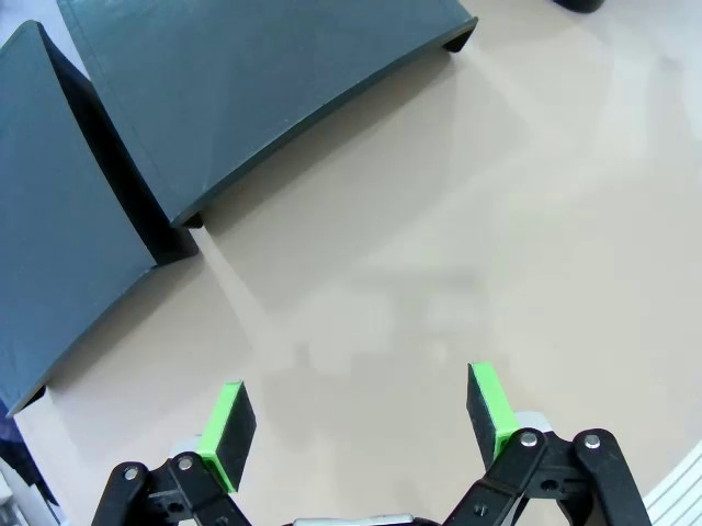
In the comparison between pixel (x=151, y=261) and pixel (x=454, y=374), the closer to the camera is pixel (x=151, y=261).
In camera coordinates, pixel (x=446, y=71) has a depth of 0.26 m.
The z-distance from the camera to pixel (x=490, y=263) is 0.24 m.
